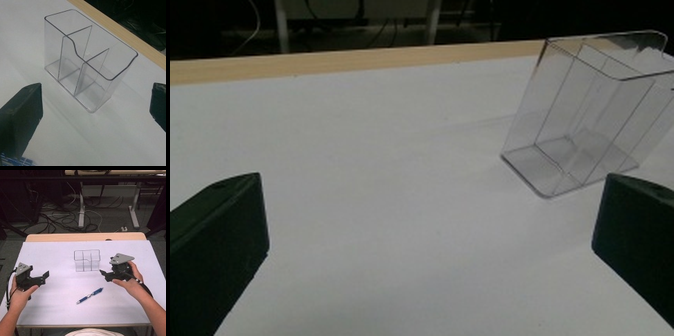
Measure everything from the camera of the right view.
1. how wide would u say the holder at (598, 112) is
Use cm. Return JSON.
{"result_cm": 15.6}
